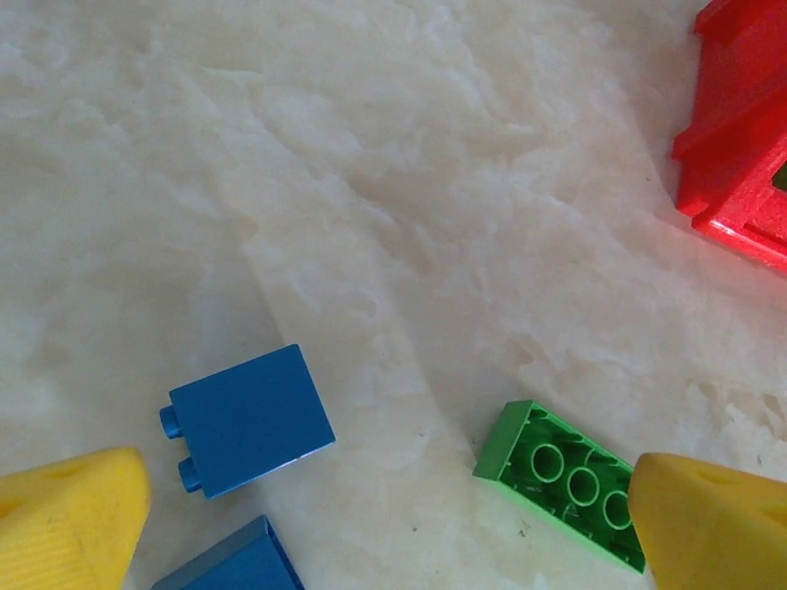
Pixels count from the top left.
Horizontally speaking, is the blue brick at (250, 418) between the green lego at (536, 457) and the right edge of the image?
no
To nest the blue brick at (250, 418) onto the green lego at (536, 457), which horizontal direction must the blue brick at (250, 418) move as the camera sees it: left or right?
right
